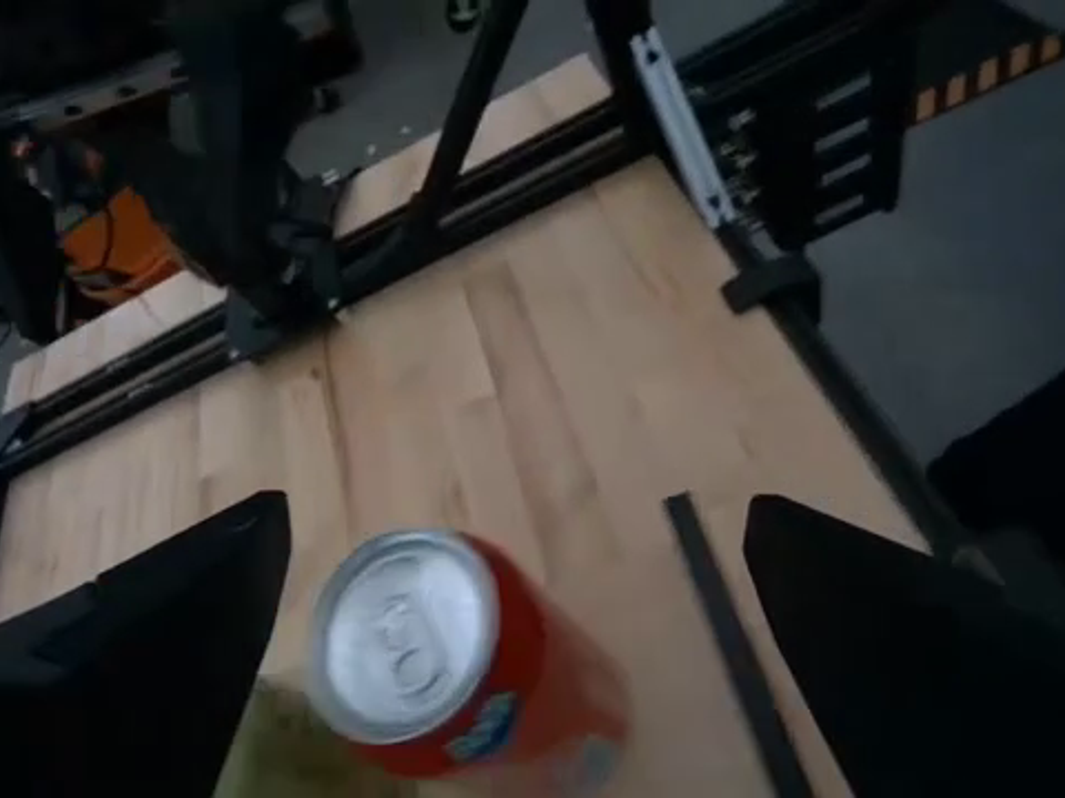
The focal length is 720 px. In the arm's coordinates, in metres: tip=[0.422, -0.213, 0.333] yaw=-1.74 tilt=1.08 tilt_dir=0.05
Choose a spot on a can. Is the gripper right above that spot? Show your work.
Can: at (467, 686)
Where the gripper would land: (704, 781)
Gap right in the image ≈ -0.035 m
Gap up in the image ≈ -0.001 m
Image right, in the arm's axes = (cos(yaw), sin(yaw)) = (cos(-1.74), sin(-1.74)) = (-0.168, -0.986)
Image up, in the arm's axes = (-sin(yaw), cos(yaw)) = (0.986, -0.168)
Move = gap right * image right + gap up * image up = -0.035 * (-0.168, -0.986) + (-0.001) * (0.986, -0.168) = (0.005, 0.035) m
Target = tip + move = (0.422, -0.213) + (0.005, 0.035) = (0.427, -0.178) m
Length of the move = sqrt(0.005^2 + 0.035^2) = 0.035 m
Lined up (within 0.02 m)? 0.035 >= 0.02, so no
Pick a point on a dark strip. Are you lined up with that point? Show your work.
Dark strip: at (733, 641)
Where the gripper would land: (704, 781)
Gap right in the image ≈ 0.020 m
Gap up in the image ≈ 0.035 m
Image right, in the arm's axes = (cos(yaw), sin(yaw)) = (cos(-1.74), sin(-1.74)) = (-0.168, -0.986)
Image up, in the arm's axes = (-sin(yaw), cos(yaw)) = (0.986, -0.168)
Move = gap right * image right + gap up * image up = 0.020 * (-0.168, -0.986) + 0.035 * (0.986, -0.168) = (0.031, -0.026) m
Target = tip + move = (0.422, -0.213) + (0.031, -0.026) = (0.453, -0.239) m
Length of the move = sqrt(0.031^2 + (-0.026)^2) = 0.040 m
Lined up (within 0.02 m)? 0.040 >= 0.02, so no
